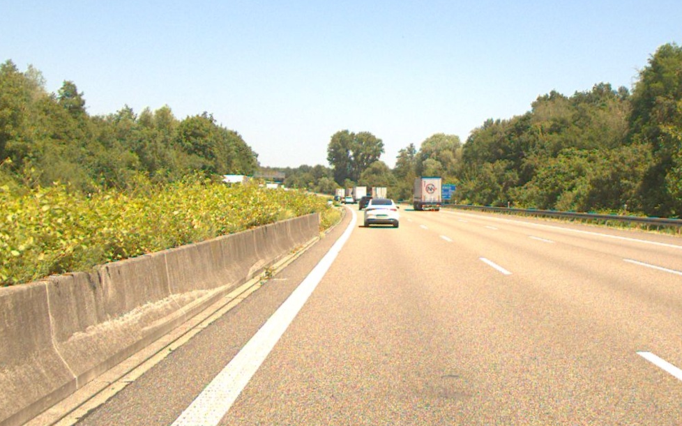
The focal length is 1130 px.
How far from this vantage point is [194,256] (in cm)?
1588

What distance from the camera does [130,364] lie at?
10.5 meters

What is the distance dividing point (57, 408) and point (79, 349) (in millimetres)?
1085

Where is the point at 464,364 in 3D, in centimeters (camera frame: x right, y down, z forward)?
(115, 136, 1051)

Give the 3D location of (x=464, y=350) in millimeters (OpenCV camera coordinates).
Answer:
(1273, 1340, 11508)

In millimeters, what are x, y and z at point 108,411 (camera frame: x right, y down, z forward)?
(-1673, 1364, 8286)

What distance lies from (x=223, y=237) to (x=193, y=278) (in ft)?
13.7

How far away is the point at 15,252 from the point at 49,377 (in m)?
0.99

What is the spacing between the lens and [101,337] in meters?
10.2

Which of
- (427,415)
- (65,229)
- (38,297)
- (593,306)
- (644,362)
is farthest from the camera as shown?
(593,306)

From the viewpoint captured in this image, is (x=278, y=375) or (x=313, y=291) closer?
(x=278, y=375)

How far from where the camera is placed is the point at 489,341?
12.2 meters

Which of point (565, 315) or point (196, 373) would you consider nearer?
point (196, 373)

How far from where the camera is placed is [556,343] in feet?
39.5

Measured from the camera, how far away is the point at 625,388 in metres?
9.11

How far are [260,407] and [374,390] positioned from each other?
3.63ft

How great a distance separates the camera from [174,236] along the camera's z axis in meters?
15.0

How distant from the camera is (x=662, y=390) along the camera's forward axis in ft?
29.9

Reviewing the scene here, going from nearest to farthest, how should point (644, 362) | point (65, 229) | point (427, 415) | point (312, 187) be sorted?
point (427, 415) → point (65, 229) → point (644, 362) → point (312, 187)

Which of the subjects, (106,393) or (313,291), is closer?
(106,393)

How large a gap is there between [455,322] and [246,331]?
282 cm

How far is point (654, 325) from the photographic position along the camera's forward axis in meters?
13.7

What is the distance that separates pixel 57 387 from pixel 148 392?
0.77 m
